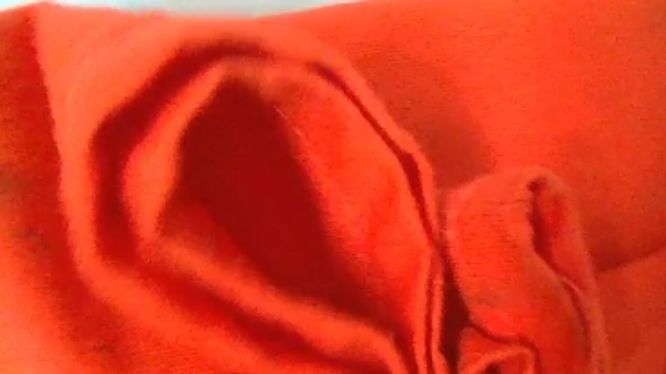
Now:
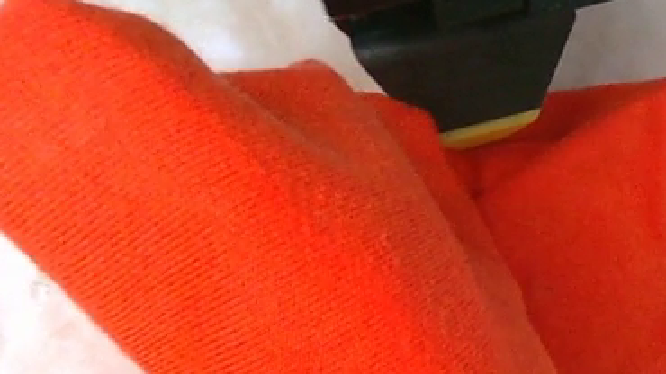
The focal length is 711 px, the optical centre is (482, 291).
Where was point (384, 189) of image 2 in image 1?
moved
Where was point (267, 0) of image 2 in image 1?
out of view
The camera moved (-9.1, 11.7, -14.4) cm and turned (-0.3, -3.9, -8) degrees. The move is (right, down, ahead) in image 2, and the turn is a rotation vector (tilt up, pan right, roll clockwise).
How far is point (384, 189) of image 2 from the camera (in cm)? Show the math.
Same point in image 1: it moved, so can't triangulate
Depth ≈ 7.3 cm
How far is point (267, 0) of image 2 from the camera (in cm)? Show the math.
Same point in image 1: out of view, so can't triangulate
Depth ≈ 22.5 cm
